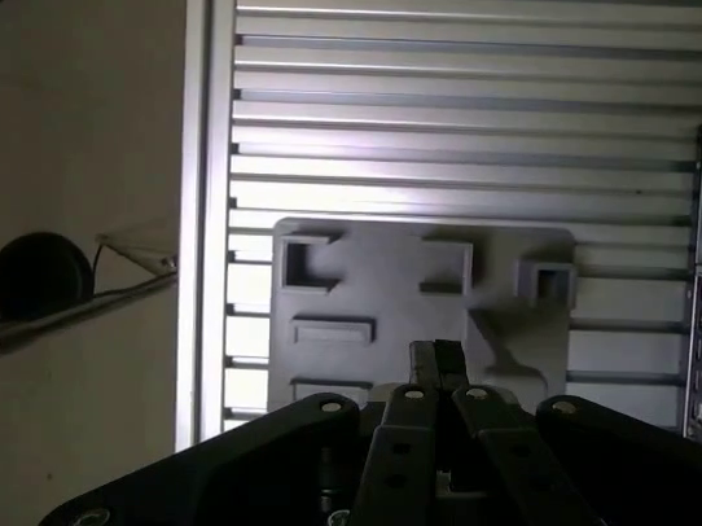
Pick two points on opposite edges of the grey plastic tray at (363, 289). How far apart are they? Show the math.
Physical size ≈ 21.5 cm
Edges: (271, 313), (567, 324)
Size in the image = √((567 − 271)² + (324 − 313)²) = 296 px
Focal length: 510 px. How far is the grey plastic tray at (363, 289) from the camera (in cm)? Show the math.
Depth = focal length × physical size / size in the image = 510 × 21.5 / 296 = 37.0 cm
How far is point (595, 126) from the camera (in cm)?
36.7
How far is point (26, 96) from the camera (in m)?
1.166
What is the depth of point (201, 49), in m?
0.372
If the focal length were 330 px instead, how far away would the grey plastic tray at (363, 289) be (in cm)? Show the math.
Depth = focal length × physical size / size in the image = 330 × 21.5 / 296 = 24.0 cm
